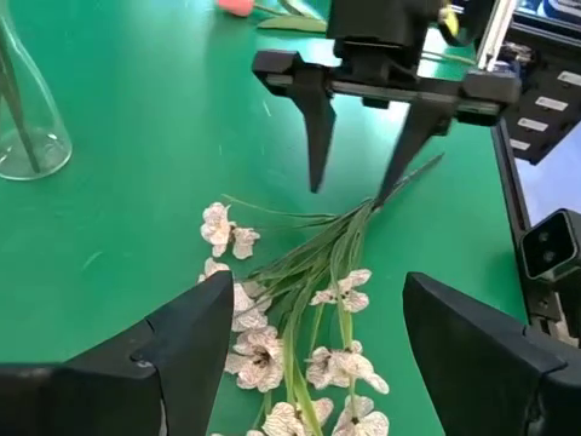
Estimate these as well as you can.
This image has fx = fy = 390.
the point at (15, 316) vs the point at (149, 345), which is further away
the point at (15, 316)
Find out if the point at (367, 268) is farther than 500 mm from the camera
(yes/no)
no
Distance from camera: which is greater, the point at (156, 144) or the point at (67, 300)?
the point at (156, 144)
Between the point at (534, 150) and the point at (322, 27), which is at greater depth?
the point at (534, 150)
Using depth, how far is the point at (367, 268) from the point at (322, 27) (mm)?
roughly 353 mm
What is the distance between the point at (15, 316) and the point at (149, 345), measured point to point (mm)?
roughly 206 mm
